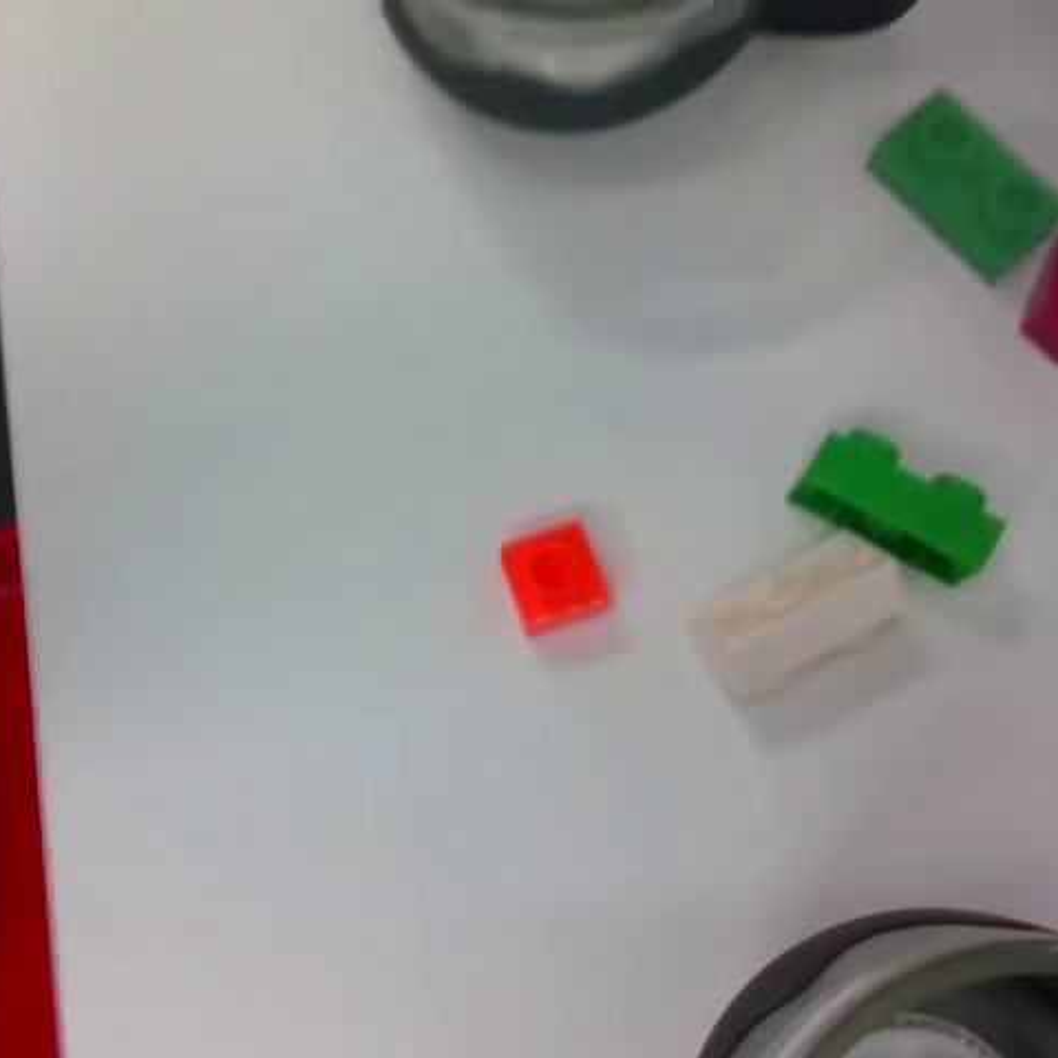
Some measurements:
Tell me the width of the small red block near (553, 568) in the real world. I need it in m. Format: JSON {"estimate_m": 0.015}
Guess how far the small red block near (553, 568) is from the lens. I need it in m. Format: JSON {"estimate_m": 0.234}
